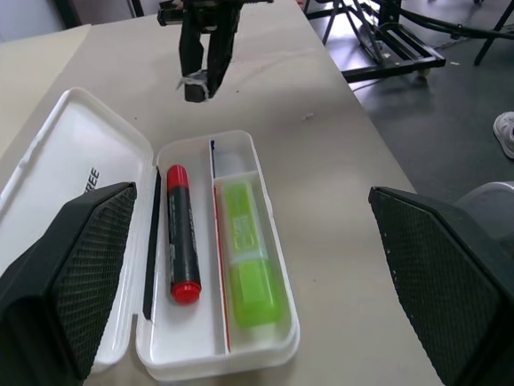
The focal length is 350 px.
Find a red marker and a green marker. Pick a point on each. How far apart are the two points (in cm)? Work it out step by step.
Red marker: at (185, 284), depth ≈ 21.4 cm
Green marker: at (252, 279), depth ≈ 20.5 cm
Gap in the image plane ≈ 4.0 cm
Depth gap = 21.4 - 20.5 = 0.9 cm
Distance = √(gap in the image plane² + depth gap²) = √(4.0² + 0.9²) = 4.1 cm
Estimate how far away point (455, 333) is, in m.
0.065
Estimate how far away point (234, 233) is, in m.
0.232
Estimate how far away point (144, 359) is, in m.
0.192
